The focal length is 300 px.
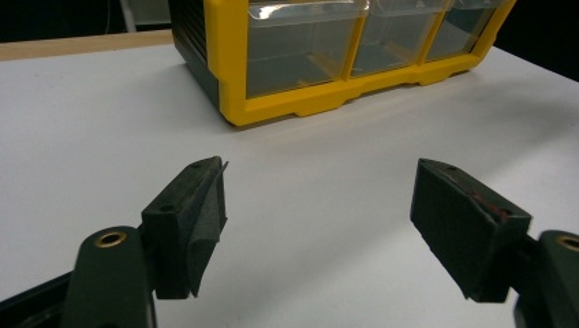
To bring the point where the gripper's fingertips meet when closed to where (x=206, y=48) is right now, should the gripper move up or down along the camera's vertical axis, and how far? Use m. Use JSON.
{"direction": "up", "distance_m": 0.100}

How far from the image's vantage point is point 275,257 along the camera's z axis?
0.19 m

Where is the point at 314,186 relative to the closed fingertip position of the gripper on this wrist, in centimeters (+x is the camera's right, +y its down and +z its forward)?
(1.0, 1.0, 12.0)

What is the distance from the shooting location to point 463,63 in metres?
0.40

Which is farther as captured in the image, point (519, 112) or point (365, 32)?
point (519, 112)

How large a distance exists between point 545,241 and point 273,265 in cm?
14.3

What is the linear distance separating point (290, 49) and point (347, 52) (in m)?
0.07

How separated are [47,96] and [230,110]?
0.18m

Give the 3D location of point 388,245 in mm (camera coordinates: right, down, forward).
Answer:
(68, 56, 204)

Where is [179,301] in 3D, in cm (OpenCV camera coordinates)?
(-6.0, 7.4, 16.0)

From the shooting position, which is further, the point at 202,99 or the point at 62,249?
the point at 202,99

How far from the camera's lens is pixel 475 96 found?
1.267 feet

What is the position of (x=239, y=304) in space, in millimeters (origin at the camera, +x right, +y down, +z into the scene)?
(-28, 77, 163)

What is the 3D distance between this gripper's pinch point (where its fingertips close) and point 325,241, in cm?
9.8

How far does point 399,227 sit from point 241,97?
158 millimetres

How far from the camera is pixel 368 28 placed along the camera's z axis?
28.3 centimetres

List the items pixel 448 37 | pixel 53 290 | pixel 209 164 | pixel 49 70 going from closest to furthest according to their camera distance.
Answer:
pixel 53 290 → pixel 209 164 → pixel 49 70 → pixel 448 37

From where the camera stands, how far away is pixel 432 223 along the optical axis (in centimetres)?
8.9

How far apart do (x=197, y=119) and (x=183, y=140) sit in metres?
0.03

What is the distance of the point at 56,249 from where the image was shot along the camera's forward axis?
17.0 centimetres

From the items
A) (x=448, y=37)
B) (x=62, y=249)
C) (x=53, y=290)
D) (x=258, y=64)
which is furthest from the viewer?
(x=448, y=37)

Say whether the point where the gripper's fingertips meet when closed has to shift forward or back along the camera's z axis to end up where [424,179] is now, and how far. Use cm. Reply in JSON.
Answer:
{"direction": "back", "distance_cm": 2.1}

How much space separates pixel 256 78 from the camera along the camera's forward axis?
10.02 inches

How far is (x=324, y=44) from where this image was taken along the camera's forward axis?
0.886 feet

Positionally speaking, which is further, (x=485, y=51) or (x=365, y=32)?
(x=485, y=51)

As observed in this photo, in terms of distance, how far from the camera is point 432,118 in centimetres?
33.1

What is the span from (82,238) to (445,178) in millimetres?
198
